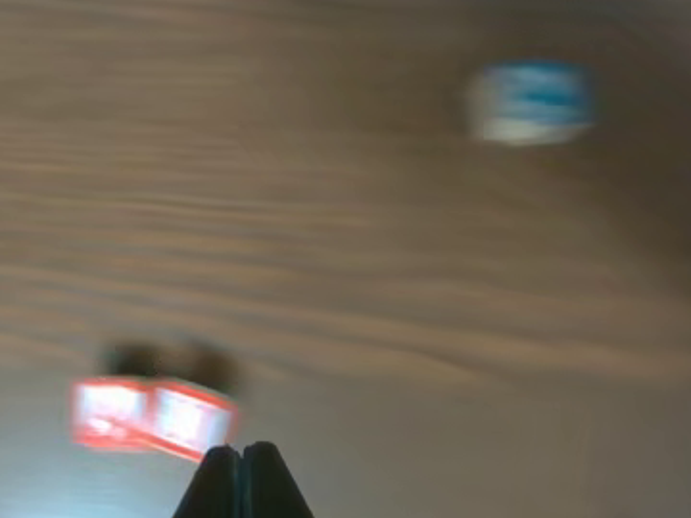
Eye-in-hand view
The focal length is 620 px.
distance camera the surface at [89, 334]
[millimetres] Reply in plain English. Along the camera's viewing axis, the surface at [89, 334] is 303 mm out.
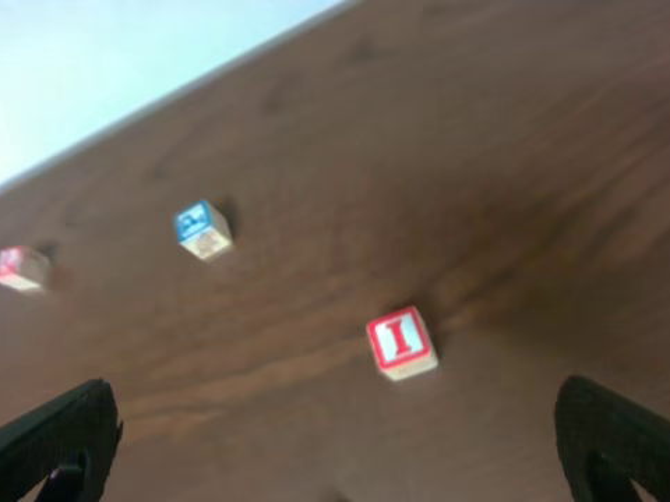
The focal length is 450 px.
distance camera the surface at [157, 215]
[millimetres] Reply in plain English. Along the camera's viewing axis, the surface at [157, 215] is 411 mm out.
